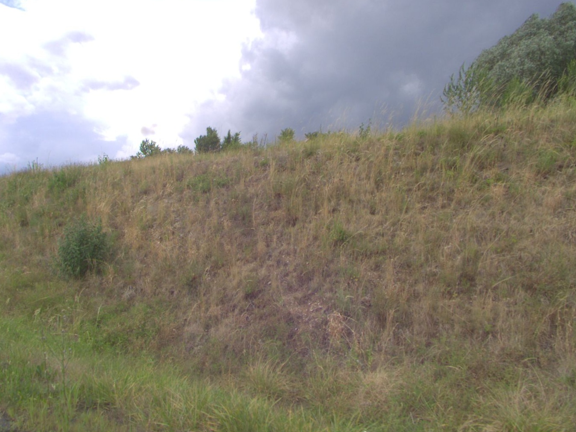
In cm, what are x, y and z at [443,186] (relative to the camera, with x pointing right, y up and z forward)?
(262, 48, 738)

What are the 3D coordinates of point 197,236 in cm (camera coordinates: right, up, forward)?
(-186, -39, 844)

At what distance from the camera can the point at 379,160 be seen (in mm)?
8676

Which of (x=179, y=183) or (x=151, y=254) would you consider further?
(x=179, y=183)

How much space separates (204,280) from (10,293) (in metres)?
3.92

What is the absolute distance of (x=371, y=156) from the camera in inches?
351

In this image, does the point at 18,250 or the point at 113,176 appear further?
the point at 113,176

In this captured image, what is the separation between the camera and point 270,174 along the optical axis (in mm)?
9594

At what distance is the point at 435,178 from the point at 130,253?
237 inches

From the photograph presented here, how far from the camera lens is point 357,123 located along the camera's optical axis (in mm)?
10918

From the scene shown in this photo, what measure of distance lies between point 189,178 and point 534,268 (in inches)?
309

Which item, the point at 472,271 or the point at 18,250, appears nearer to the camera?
the point at 472,271

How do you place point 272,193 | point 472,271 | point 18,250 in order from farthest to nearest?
point 18,250, point 272,193, point 472,271

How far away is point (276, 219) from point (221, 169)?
3287 mm

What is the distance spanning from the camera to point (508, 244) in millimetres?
6016

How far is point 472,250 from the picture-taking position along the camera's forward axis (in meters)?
5.94

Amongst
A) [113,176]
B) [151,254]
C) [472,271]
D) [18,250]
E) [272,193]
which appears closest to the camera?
[472,271]

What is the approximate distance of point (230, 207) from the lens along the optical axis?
29.1ft

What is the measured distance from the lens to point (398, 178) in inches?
314

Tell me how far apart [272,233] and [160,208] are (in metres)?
3.71

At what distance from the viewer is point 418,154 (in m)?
8.63

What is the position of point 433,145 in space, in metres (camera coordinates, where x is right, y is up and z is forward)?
(2.85, 1.34, 8.54)

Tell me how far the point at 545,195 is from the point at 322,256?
11.3 feet
